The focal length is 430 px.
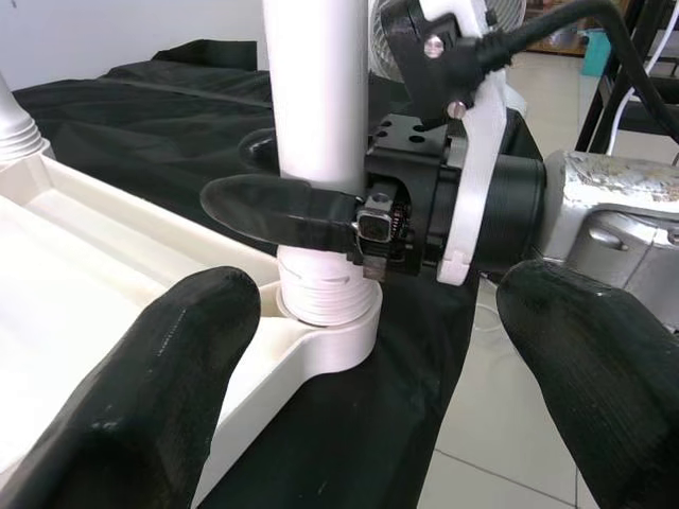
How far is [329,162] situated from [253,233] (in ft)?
0.137

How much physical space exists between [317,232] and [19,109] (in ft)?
1.046

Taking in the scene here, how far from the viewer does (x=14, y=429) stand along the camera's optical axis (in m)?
0.204

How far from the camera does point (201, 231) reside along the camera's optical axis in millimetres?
292

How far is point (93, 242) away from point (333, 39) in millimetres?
260

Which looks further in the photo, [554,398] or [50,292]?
[50,292]

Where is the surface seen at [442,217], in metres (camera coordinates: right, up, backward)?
(0.036, 0.014, -0.158)

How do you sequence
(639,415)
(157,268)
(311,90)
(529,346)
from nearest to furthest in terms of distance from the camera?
1. (639,415)
2. (529,346)
3. (311,90)
4. (157,268)

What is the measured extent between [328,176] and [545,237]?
0.274ft

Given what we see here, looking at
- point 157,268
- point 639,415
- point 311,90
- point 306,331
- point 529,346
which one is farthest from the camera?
point 157,268

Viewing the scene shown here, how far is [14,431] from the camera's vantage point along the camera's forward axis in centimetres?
20.3

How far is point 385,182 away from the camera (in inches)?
6.36

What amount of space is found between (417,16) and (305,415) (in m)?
0.188

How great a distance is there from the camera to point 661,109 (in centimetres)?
14.3

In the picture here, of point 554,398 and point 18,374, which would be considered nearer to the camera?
point 554,398

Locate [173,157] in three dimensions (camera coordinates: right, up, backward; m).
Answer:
(-0.191, 0.109, -0.480)

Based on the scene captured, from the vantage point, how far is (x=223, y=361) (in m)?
0.078

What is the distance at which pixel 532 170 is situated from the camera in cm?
16.0

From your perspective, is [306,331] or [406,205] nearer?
[406,205]

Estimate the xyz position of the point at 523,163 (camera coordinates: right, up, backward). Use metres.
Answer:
(0.068, 0.034, -0.162)

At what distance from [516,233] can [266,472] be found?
154mm

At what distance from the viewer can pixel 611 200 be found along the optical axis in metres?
0.137

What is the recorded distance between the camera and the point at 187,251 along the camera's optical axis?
0.304 m
